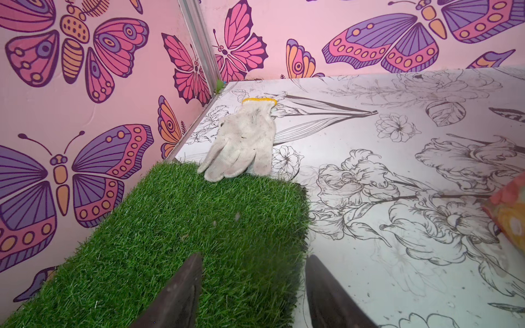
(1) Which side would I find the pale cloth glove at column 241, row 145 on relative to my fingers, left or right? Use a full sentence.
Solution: Relative to the end effector, the pale cloth glove at column 241, row 145 falls on the left.
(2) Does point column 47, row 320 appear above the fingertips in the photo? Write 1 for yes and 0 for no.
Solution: 0.
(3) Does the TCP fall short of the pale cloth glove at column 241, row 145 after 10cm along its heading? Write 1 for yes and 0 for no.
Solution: 1
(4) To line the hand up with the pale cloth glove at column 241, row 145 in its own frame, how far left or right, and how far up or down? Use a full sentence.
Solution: To center the pale cloth glove at column 241, row 145 on the tool axis, the gripper moves 2.2cm left and 3.5cm down.
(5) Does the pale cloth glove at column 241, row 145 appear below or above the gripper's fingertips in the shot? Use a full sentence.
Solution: The pale cloth glove at column 241, row 145 appears above the gripper's fingertips in the shot.
